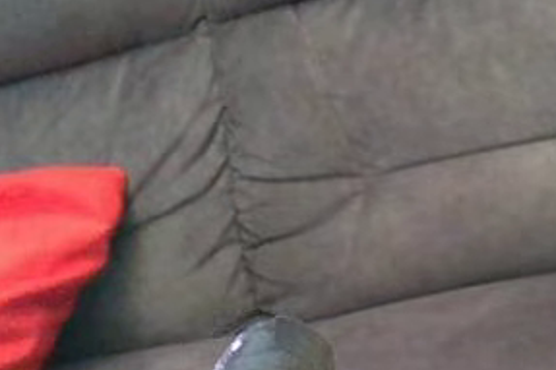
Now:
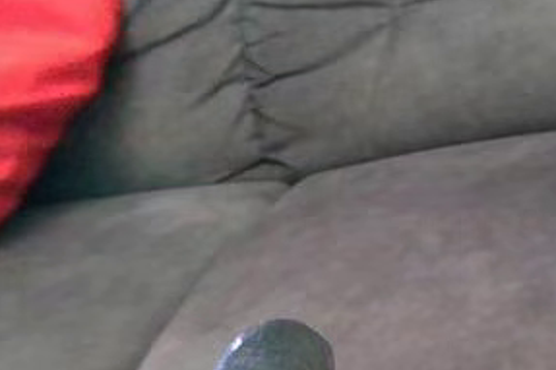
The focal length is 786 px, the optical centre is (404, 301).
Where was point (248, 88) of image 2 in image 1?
[241, 249]
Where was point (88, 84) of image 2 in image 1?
[98, 260]
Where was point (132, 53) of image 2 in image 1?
[136, 226]
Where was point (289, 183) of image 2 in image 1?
hidden
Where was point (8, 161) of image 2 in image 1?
[30, 339]
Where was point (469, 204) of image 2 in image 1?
[438, 368]
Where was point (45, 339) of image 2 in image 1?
out of view
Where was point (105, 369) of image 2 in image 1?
out of view
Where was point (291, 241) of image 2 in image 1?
out of view
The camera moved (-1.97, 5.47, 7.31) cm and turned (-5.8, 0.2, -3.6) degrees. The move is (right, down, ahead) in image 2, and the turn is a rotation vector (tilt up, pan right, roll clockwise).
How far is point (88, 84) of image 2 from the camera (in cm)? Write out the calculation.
In image 1: (98, 260)
Lens distortion: small
With the camera's turn undone = (98, 260) rotated by (5.8, -0.2, 3.6) degrees = (97, 160)
Shift in y = 160 - 84 = 76 px
Pixels from centre = 160 - 301 = -141 px
Depth = (focal length * move down - pixels from centre * move ahead) / shift = (786 * 5.47 - (-141) * 7.31) / 76 = (4299.42 - (-1030.71)) / 76 = 5330.13 / 76 = 70.1 cm
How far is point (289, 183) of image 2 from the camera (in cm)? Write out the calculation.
In image 1: hidden, so can't triangulate
Depth ≈ 74.3 cm
